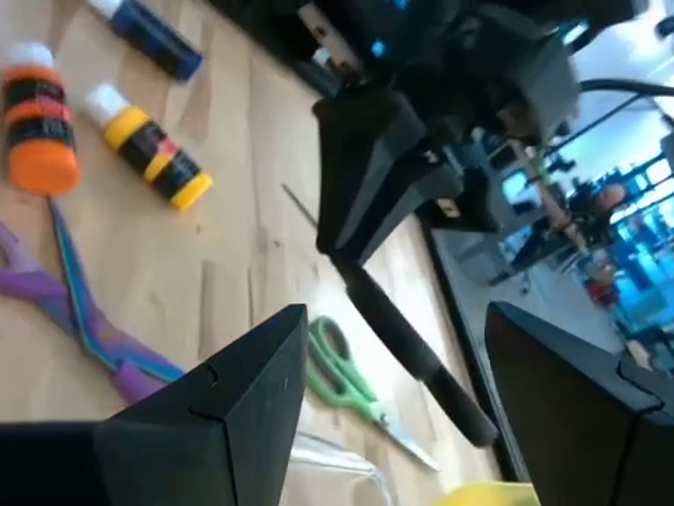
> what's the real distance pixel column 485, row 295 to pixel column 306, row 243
~340.7 cm
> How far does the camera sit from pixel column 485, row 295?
~363.5 cm
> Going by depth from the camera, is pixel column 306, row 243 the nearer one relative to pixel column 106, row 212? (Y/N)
N
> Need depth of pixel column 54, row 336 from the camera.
~24.5 cm
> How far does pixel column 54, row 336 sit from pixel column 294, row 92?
~50.1 cm
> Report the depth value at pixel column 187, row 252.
~34.5 cm
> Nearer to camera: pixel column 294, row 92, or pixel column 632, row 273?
pixel column 294, row 92
